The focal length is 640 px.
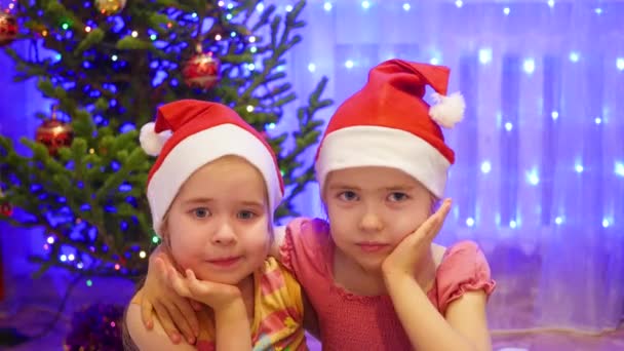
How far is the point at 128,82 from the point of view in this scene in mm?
2281

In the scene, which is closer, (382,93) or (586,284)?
(382,93)

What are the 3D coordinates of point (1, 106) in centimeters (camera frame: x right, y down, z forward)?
(-148, -33, 305)

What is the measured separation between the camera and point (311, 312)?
159 cm

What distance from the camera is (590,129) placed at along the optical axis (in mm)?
2900

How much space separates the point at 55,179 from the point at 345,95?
1428 millimetres

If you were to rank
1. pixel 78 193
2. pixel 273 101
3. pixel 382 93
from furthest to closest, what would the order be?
pixel 273 101 → pixel 78 193 → pixel 382 93

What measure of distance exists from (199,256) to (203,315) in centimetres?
19

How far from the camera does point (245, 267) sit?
1336 millimetres

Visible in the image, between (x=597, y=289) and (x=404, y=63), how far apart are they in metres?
2.05

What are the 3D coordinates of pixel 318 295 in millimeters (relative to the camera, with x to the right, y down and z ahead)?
(16, 278, 1487)

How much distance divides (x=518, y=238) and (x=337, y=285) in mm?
1866

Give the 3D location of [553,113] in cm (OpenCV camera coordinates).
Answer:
(112, -29, 297)

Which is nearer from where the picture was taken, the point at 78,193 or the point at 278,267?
the point at 278,267

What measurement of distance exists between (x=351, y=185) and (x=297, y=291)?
12.6 inches

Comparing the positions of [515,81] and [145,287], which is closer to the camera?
[145,287]

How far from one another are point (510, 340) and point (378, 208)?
184 cm

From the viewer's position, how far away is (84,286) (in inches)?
125

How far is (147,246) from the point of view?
7.34ft

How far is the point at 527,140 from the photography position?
298 centimetres

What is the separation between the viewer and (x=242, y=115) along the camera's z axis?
2.25 meters

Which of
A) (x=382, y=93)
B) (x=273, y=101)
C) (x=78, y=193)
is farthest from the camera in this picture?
(x=273, y=101)

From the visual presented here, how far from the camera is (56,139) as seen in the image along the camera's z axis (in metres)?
2.06
